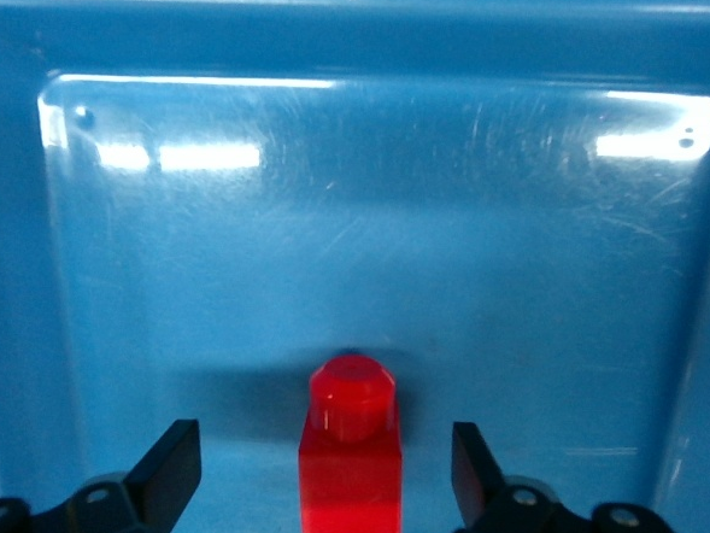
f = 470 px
Question: how much further back is the spot at (174,347) compared to the red block near (351,488)
Answer: 2.6 centimetres

Question: How far off is the spot at (473,305) from whoever took this picture?
Answer: 15.3 centimetres

Question: Kindly provide the distance between the spot at (174,347) and the red block near (351,488).
Answer: 7.6 centimetres

Question: What's the camera's distance to the spot at (156,340)?
Answer: 16.0 centimetres

Question: The spot at (133,439) or the spot at (579,101), farther from camera?
Answer: The spot at (133,439)

Question: From this vantage point, how far off is the spot at (571,492)?
Answer: 16.9 centimetres

